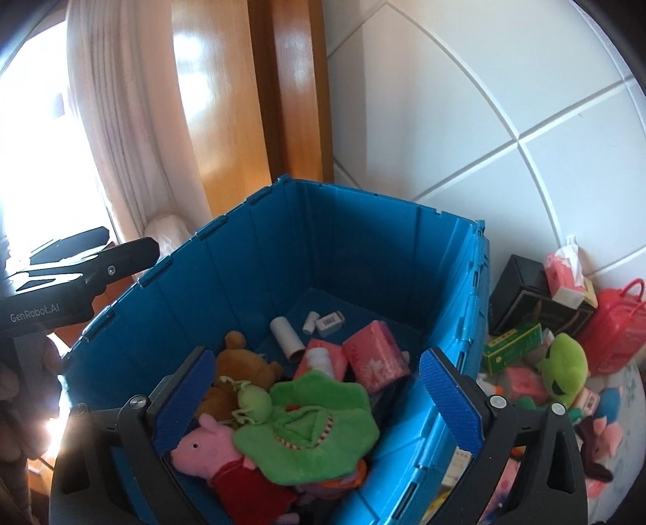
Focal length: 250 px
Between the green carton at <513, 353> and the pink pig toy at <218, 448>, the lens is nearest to the pink pig toy.
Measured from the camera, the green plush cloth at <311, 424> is 31.9 centimetres away.
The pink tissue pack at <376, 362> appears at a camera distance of 41.9 centimetres.
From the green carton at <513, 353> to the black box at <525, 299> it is 12.0 centimetres.
